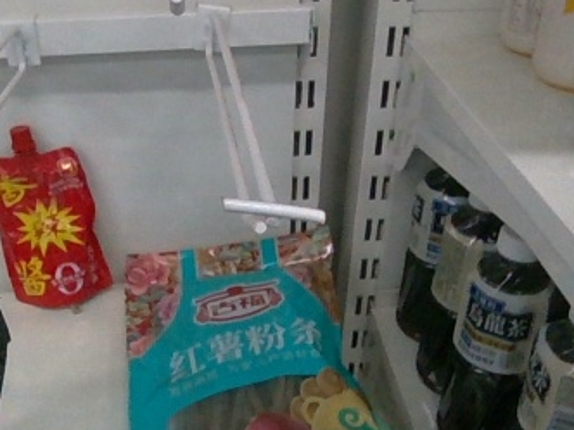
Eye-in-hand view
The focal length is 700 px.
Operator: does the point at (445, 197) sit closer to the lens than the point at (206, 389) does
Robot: No
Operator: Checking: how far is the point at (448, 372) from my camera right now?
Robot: 23.1 inches
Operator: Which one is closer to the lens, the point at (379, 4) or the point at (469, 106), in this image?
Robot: The point at (469, 106)
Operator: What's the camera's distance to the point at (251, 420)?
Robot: 19.3 inches
